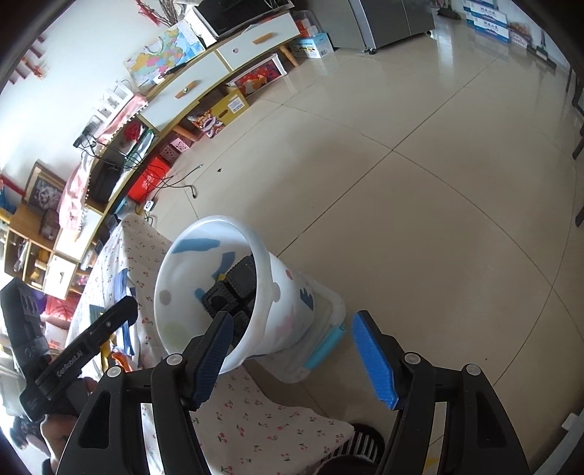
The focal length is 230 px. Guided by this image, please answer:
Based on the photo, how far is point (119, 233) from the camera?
38.1cm

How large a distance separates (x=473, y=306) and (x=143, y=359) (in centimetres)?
59.1

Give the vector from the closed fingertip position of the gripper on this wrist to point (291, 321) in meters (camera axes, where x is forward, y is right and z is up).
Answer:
(0.152, -0.004, -0.046)

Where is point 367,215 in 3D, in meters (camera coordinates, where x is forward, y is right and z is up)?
(0.517, 0.177, 0.101)

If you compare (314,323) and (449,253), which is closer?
(314,323)

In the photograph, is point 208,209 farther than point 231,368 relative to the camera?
Yes

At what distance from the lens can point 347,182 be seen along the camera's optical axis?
1.877 feet

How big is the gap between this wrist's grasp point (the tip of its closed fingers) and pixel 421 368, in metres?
0.078

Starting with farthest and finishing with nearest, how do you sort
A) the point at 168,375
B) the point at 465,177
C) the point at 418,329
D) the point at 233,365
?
1. the point at 465,177
2. the point at 418,329
3. the point at 233,365
4. the point at 168,375

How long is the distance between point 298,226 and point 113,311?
486 millimetres

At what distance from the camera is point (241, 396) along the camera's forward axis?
291mm

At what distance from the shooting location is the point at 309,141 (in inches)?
27.05

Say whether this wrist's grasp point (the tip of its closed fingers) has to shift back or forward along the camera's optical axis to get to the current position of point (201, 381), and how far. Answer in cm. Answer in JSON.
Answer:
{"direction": "back", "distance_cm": 6.2}

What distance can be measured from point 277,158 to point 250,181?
0.386ft

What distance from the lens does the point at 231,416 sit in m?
0.229

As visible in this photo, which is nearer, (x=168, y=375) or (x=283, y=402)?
(x=168, y=375)

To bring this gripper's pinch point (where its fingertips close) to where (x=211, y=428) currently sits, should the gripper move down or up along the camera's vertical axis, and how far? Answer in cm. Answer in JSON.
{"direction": "down", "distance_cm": 15.3}

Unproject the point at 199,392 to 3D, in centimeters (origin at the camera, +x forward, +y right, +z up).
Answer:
(6.3, -3.2, -4.7)

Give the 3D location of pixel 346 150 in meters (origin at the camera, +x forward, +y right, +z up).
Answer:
(0.612, 0.159, 0.322)

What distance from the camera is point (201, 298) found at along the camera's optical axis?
33.8 cm

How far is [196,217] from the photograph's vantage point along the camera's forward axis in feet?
2.548

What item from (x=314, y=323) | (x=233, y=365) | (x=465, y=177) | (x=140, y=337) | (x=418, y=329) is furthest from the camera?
(x=465, y=177)

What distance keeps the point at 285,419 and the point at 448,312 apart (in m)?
0.369

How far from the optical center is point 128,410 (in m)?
0.050

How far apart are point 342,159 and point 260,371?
61.3 cm

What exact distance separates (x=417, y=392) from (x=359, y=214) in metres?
0.509

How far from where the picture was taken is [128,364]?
0.209 m
